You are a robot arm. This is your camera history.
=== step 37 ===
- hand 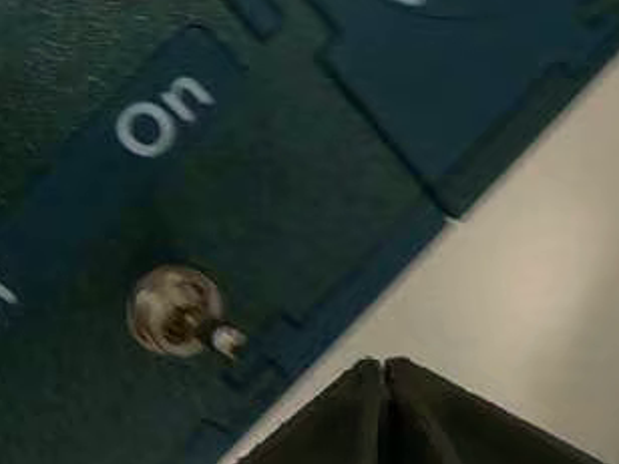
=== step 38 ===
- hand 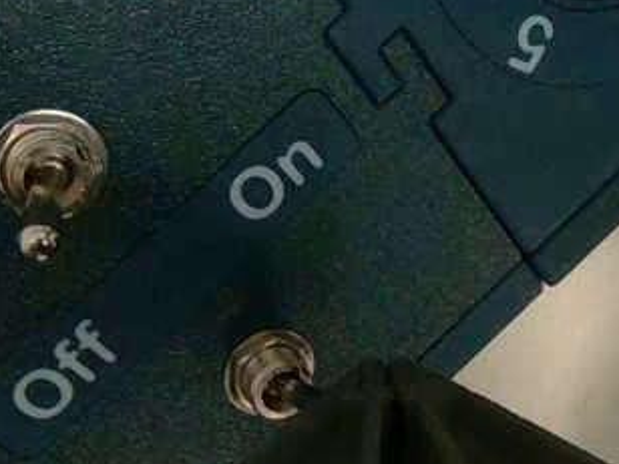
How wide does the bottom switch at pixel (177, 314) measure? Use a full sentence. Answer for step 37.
Side to side, the width of the bottom switch at pixel (177, 314) is about 1.7 centimetres.

